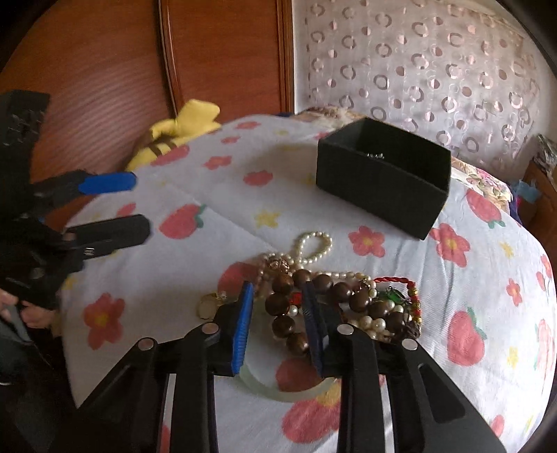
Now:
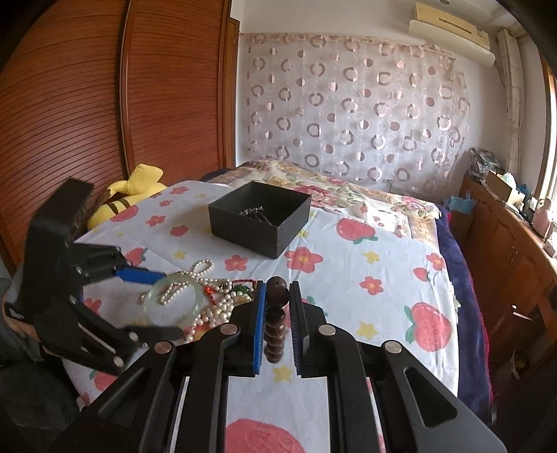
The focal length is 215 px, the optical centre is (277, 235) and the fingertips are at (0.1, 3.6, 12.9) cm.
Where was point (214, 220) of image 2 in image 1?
[325, 163]
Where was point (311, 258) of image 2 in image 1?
[459, 244]
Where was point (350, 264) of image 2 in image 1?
[494, 258]
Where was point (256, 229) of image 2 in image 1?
[403, 185]
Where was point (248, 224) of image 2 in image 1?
[390, 176]
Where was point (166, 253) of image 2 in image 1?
[242, 214]
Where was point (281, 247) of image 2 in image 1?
[433, 221]
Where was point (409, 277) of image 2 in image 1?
[535, 284]
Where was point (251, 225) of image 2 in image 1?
[396, 177]
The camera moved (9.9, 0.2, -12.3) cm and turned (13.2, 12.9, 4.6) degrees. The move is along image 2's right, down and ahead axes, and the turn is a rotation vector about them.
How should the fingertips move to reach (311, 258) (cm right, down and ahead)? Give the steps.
In image 1: (459, 244)
Lens distortion: too large to triangulate
Depth: about 31.8 cm
Right of the camera = (x - centre x) * depth / focal length = (311 - 277) * 31.8 / 215 = 5.0 cm
Down from the camera = (y - centre y) * depth / focal length = (258 - 235) * 31.8 / 215 = 3.4 cm
Offset = (right, down, depth) - fingertips = (5.0, 3.4, 31.8) - (0.1, 3.6, 12.9) = (4.9, -0.2, 18.9) cm
Between the fingers? no
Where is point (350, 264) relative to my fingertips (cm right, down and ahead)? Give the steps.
In image 1: (494, 258)
Lens distortion: too large to triangulate
Depth: about 31.1 cm
Right of the camera: about 11.1 cm
Down from the camera: about 4.4 cm
Offset = (right, down, depth) - fingertips = (11.1, 4.4, 31.1) - (0.1, 3.6, 12.9) = (11.0, 0.8, 18.2) cm
Between the fingers? no
